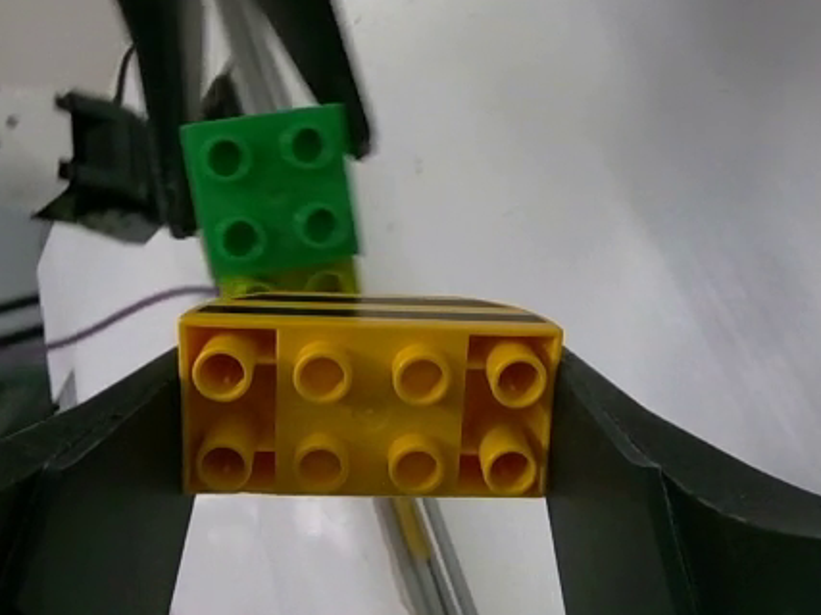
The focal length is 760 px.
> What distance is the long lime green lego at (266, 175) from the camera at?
About 15 centimetres.
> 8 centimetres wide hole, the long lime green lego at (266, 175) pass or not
Yes.
